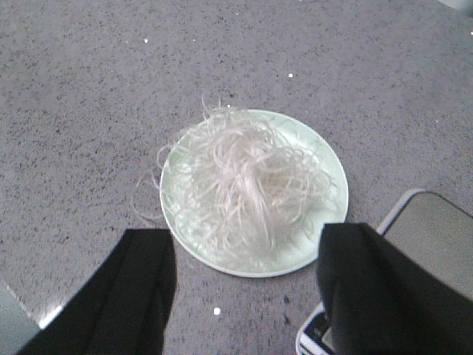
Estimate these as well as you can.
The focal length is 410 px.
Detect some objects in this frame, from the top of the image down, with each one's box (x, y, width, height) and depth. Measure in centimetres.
1. white string pile: [168, 107, 169, 163]; 33.4 cm
2. pale green plate: [160, 110, 188, 168]; 37.3 cm

